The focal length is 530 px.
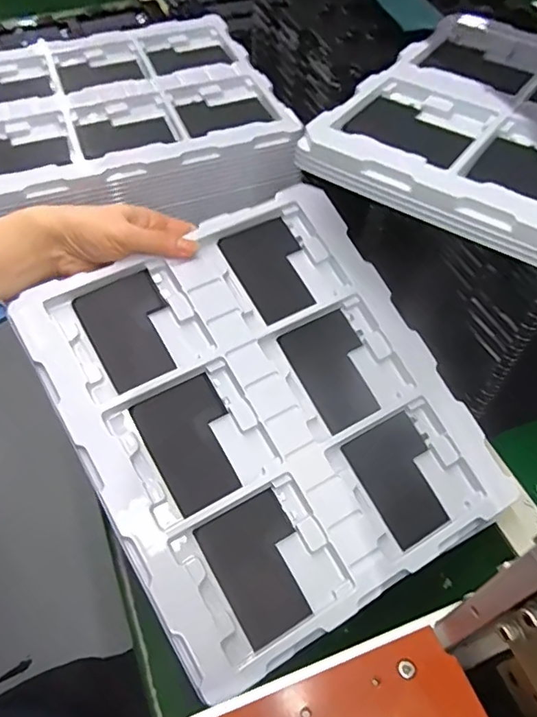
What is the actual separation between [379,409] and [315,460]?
2.70 inches

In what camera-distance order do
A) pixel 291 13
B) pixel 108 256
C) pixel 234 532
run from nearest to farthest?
pixel 234 532 → pixel 108 256 → pixel 291 13

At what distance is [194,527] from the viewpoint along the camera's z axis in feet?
1.17

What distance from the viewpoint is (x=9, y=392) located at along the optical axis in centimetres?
68.7

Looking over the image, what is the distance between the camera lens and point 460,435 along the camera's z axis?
1.377ft

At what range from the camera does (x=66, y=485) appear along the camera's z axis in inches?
30.62

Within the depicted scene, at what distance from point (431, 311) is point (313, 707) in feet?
1.16

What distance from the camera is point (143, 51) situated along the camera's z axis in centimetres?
63.8

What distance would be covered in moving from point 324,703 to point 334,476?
0.513 feet

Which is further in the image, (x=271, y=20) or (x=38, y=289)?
(x=271, y=20)

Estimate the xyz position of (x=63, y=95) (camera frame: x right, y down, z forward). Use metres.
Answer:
(-0.211, -0.267, 0.566)

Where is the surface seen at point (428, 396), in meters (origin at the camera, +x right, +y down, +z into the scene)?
(0.129, 0.032, 0.429)

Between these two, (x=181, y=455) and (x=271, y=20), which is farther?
(x=271, y=20)

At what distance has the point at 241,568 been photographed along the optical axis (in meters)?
0.36

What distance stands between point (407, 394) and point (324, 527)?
0.426 feet

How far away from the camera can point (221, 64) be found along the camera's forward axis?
1.993ft

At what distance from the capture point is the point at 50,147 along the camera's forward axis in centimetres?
52.9

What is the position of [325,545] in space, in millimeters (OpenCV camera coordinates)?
(41, 133, 368)

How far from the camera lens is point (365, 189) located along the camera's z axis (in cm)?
38.6

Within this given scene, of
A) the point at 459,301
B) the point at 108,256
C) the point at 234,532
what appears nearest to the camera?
the point at 234,532

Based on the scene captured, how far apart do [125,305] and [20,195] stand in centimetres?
15.1

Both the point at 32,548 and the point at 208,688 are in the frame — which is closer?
the point at 208,688

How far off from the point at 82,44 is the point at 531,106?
50.0 cm
